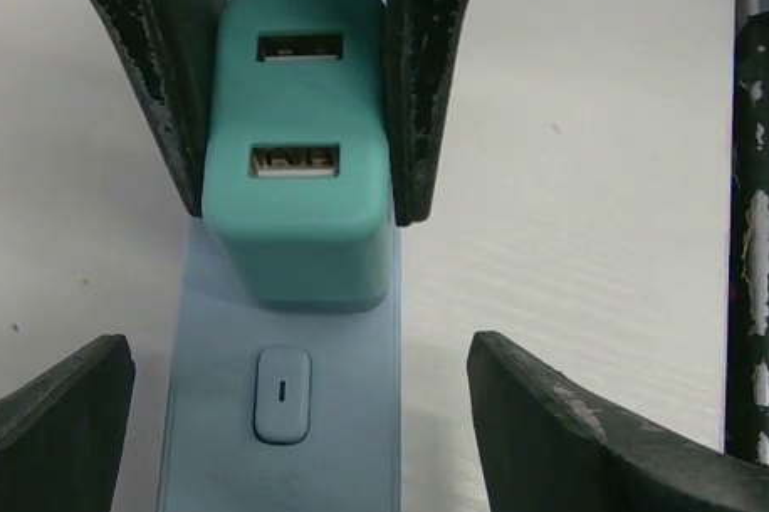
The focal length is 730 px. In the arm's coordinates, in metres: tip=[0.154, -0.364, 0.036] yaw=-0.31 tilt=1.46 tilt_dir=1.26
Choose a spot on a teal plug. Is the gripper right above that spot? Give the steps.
Teal plug: pixel (296, 205)
Spot straight below the gripper: (300, 348)
Error right in the picture ≈ 0.001 m
Error up in the picture ≈ -0.008 m (measured in the arm's xy plane; from this camera angle, the point appears above the landing spot)
Picture right, in the arm's axes = (cos(yaw), sin(yaw)) = (cos(-0.31), sin(-0.31)) = (0.952, -0.305)
Picture up, in the arm's axes = (-sin(yaw), cos(yaw)) = (0.305, 0.952)
Move = error right × picture right + error up × picture up = 0.001 × (0.952, -0.305) + (-0.008) × (0.305, 0.952) = (-0.001, -0.008) m
Target = tip + move = (0.154, -0.364) + (-0.001, -0.008) = (0.153, -0.372) m
Length of the move = √((-0.001)² + (-0.008)²) = 0.008 m
Lined up (within 0.02 m)? 0.008 < 0.02, so yes
